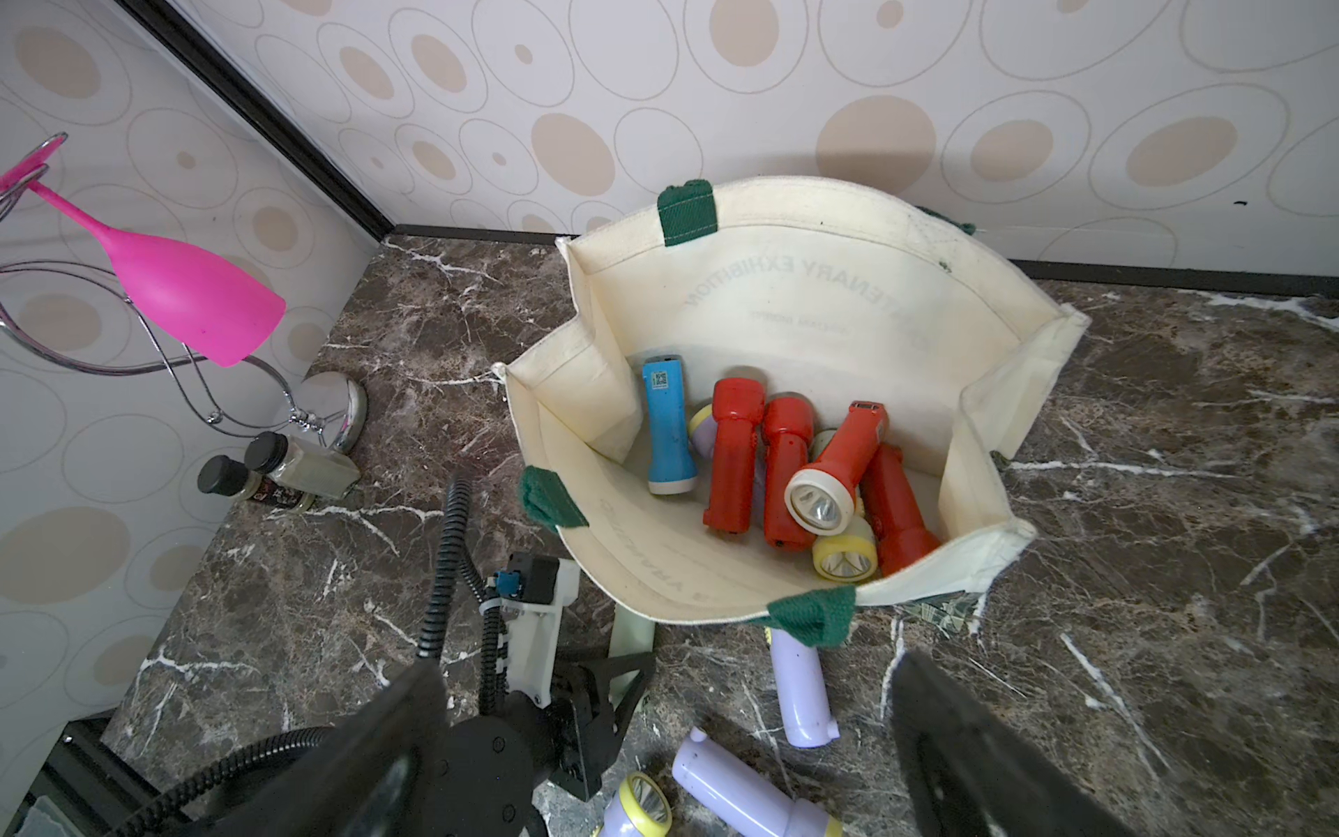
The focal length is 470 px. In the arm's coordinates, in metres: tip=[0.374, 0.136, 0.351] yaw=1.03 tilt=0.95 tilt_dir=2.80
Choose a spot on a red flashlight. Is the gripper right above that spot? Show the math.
Red flashlight: pixel (736, 399)
Going straight down, the gripper lands at: (775, 670)
Offset right in the picture ≈ -0.010 m
Offset up in the picture ≈ 0.190 m
Picture right, in the arm's axes = (cos(yaw), sin(yaw)) = (cos(1.03), sin(1.03)) = (0.515, 0.857)
Picture up, in the arm's axes = (-sin(yaw), cos(yaw)) = (-0.857, 0.515)
Move = offset right * picture right + offset up * picture up = -0.010 * (0.515, 0.857) + 0.190 * (-0.857, 0.515) = (-0.168, 0.089) m
Target = tip + move = (0.374, 0.136) + (-0.168, 0.089) = (0.206, 0.225) m
Distance to move = sqrt((-0.168)^2 + 0.089^2) = 0.190 m
Lined up (within 0.02 m)? 0.190 >= 0.02, so no
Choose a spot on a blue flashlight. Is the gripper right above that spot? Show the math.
Blue flashlight: pixel (671, 478)
Going straight down, the gripper lands at: (775, 670)
Offset right in the picture ≈ -0.077 m
Offset up in the picture ≈ 0.144 m
Picture right, in the arm's axes = (cos(yaw), sin(yaw)) = (cos(1.03), sin(1.03)) = (0.515, 0.857)
Picture up, in the arm's axes = (-sin(yaw), cos(yaw)) = (-0.857, 0.515)
Move = offset right * picture right + offset up * picture up = -0.077 * (0.515, 0.857) + 0.144 * (-0.857, 0.515) = (-0.163, 0.008) m
Target = tip + move = (0.374, 0.136) + (-0.163, 0.008) = (0.211, 0.144) m
Distance to move = sqrt((-0.163)^2 + 0.008^2) = 0.163 m
Lined up (within 0.02 m)? 0.163 >= 0.02, so no
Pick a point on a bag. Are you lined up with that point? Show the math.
Bag: pixel (806, 280)
Going straight down, the gripper lands at: (775, 670)
Offset right in the picture ≈ 0.053 m
Offset up in the picture ≈ 0.237 m
Picture right, in the arm's axes = (cos(yaw), sin(yaw)) = (cos(1.03), sin(1.03)) = (0.515, 0.857)
Picture up, in the arm's axes = (-sin(yaw), cos(yaw)) = (-0.857, 0.515)
Move = offset right * picture right + offset up * picture up = 0.053 * (0.515, 0.857) + 0.237 * (-0.857, 0.515) = (-0.176, 0.167) m
Target = tip + move = (0.374, 0.136) + (-0.176, 0.167) = (0.198, 0.303) m
Distance to move = sqrt((-0.176)^2 + 0.167^2) = 0.243 m
Lined up (within 0.02 m)? 0.243 >= 0.02, so no
